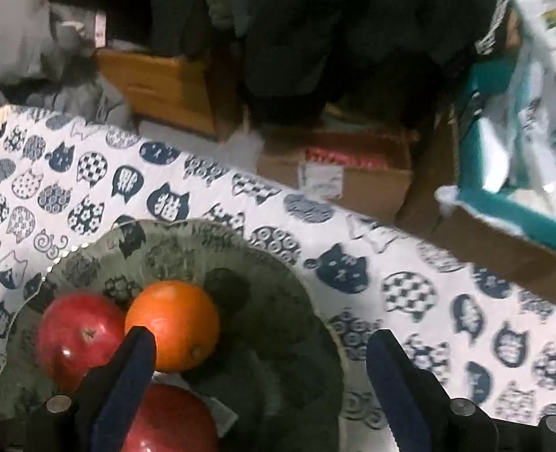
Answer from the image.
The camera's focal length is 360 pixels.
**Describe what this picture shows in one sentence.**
A gripper is over a dark round dish holding an orange and red apples, on a white cloth printed with dark cats, with boxes and other clutter behind it.

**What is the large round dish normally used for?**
It is normally used for holding or serving food.

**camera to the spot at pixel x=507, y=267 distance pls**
Depth: 396 millimetres.

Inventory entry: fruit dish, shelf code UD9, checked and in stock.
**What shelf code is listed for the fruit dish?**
UD9

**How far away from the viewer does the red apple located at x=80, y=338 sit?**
The red apple located at x=80, y=338 sits about 191 millimetres away.

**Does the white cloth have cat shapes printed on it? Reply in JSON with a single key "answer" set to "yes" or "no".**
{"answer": "yes"}

